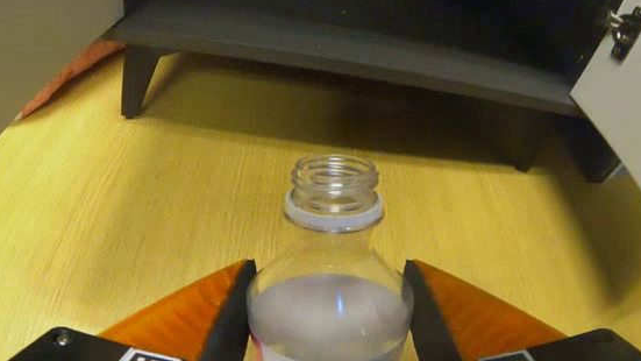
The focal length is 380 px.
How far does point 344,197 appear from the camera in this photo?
4.41 inches

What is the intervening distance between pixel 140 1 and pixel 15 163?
0.730 ft

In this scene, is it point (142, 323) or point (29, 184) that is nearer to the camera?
point (142, 323)

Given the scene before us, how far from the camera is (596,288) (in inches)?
11.25

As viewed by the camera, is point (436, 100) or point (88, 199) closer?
point (88, 199)

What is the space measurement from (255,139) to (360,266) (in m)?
0.265

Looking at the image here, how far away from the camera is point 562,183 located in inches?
14.82

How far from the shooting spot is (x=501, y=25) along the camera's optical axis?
1.242 feet

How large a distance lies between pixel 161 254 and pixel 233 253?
0.057 metres

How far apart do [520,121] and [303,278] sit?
1.138 feet

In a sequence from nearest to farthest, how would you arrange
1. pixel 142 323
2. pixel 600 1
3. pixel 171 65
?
pixel 142 323, pixel 600 1, pixel 171 65

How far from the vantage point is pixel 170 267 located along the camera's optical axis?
26.2cm

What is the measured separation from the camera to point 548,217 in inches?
13.42

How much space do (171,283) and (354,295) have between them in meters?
0.192

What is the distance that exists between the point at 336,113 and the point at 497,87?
0.592 feet

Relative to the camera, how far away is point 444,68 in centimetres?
27.7

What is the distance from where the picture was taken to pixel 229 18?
0.276 meters

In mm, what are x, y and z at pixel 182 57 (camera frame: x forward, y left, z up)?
(421, 177, 169)

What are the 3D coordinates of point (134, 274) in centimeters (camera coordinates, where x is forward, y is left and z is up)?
(25.1, 13.9, -8.7)

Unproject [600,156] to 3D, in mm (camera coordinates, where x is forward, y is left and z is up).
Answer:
(359, -339, 15)

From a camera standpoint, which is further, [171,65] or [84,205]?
[171,65]

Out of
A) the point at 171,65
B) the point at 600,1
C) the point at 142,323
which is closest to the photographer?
the point at 142,323

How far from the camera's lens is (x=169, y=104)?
369 millimetres
